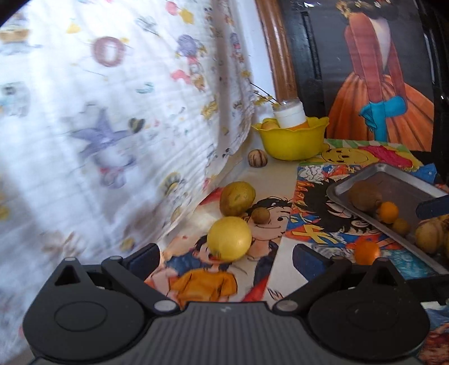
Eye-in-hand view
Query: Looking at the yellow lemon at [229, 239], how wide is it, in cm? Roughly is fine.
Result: 6 centimetres
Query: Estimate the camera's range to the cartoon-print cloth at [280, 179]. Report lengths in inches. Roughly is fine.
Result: 18 inches
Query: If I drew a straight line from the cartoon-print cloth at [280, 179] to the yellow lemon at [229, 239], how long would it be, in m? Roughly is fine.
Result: 0.26 metres
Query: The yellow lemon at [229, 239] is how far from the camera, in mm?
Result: 240 millimetres
